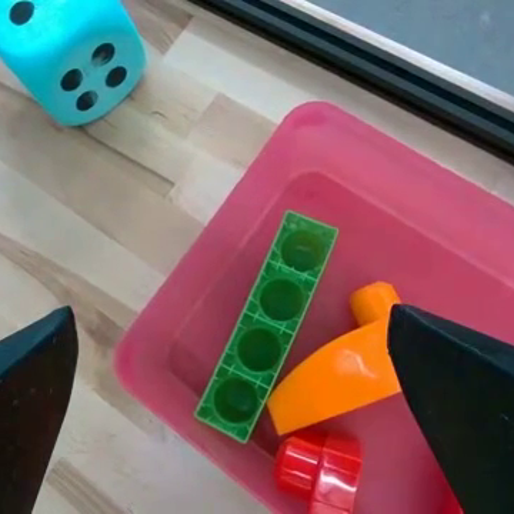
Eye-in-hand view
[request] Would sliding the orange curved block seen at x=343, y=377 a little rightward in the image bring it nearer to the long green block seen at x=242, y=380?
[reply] no
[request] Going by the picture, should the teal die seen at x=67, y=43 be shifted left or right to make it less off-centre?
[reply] right
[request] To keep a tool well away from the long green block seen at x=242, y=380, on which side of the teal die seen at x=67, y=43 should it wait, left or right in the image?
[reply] left
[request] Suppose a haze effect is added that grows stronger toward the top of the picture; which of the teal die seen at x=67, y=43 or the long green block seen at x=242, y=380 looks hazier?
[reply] the teal die
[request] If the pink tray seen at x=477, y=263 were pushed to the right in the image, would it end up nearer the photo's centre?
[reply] no
